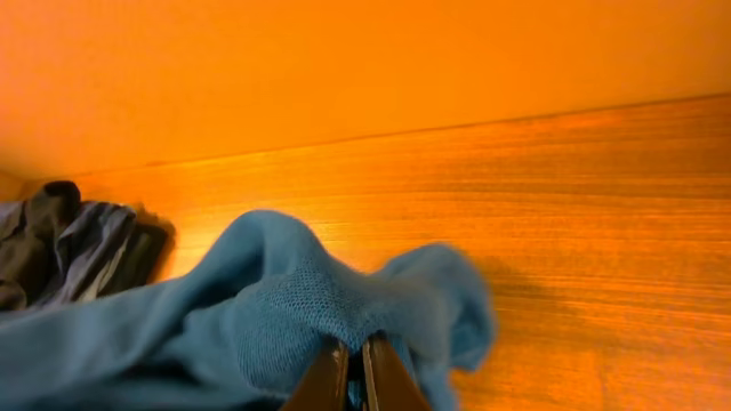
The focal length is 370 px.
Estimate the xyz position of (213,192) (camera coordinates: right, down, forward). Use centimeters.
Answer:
(-25.3, -2.0, 62.8)

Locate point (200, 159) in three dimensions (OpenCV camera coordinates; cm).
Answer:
(-29.4, -8.2, 67.3)

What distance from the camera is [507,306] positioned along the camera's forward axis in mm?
401

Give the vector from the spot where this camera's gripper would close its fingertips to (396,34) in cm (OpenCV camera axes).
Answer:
(3.7, -21.4, 29.6)

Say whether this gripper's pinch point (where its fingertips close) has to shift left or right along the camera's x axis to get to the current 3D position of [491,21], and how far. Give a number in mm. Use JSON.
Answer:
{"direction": "right", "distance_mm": 129}

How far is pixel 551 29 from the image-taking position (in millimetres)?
367

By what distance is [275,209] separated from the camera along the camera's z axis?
22.30 inches

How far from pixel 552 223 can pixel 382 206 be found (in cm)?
20.9

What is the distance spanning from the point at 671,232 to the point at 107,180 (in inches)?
35.90

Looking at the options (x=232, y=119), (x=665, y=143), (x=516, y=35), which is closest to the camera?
(x=516, y=35)

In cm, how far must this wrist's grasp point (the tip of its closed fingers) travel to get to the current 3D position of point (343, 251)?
40.4

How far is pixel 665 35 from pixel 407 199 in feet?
1.043

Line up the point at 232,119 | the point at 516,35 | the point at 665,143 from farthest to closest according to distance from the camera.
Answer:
the point at 232,119 > the point at 665,143 > the point at 516,35

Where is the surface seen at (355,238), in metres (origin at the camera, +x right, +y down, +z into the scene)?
(-0.008, 0.045, 0.499)

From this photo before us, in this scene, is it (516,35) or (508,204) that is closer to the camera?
(516,35)

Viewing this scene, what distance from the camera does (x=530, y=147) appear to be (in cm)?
47.2

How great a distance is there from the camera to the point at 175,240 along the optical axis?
0.609 m

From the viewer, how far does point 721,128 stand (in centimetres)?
40.7

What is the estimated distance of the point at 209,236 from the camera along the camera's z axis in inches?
23.14

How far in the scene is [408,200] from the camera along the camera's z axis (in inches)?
19.62

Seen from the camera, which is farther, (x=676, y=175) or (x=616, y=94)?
(x=616, y=94)

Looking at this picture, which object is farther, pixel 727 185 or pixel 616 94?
pixel 616 94

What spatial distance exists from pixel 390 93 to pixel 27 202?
571 millimetres

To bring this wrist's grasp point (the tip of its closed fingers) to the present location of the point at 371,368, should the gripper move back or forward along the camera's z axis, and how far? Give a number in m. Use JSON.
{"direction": "back", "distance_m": 0.027}

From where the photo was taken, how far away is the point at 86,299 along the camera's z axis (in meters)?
0.503

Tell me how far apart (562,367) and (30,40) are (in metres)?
0.698

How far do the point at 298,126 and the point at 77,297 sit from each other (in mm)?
390
